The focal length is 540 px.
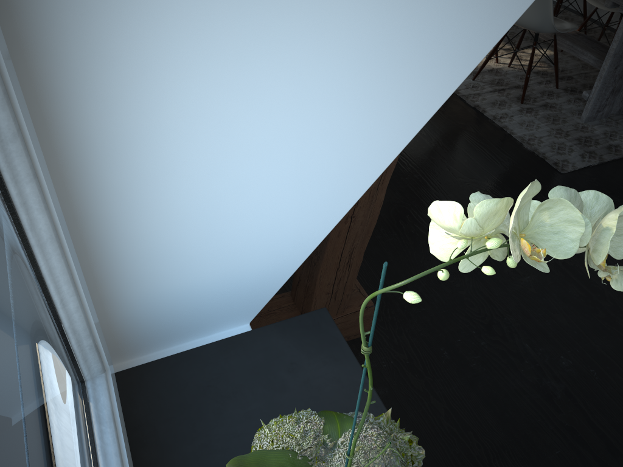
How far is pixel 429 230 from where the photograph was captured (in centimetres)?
33

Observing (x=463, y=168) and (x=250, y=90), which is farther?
(x=463, y=168)

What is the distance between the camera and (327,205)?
0.69 metres

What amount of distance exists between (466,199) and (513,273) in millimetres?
507

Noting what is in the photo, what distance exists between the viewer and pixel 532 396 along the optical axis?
1.81 metres

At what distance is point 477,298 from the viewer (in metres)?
2.13

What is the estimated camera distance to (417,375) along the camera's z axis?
1849 millimetres

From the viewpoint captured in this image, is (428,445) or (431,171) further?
(431,171)

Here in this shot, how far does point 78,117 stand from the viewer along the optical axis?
1.61 ft

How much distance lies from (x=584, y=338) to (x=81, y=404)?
300 cm

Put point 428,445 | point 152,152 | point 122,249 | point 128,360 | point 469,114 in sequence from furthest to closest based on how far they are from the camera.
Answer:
point 469,114, point 428,445, point 128,360, point 122,249, point 152,152

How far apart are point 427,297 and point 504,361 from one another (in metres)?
0.37

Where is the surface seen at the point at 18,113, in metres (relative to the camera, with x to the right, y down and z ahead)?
(-0.21, -0.09, 0.38)

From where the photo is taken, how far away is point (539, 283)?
221 centimetres

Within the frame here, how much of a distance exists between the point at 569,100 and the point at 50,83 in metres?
3.59

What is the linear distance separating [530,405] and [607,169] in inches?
65.0

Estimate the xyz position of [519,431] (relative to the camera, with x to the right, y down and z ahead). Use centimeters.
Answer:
(66, 63, 171)

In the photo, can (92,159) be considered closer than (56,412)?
Yes

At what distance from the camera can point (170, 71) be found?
500 mm

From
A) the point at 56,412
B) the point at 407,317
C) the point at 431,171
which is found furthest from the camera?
the point at 56,412

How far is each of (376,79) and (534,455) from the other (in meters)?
1.48

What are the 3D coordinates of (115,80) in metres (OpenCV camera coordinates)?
(-0.18, -0.14, 0.48)

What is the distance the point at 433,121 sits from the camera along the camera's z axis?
3.17 metres
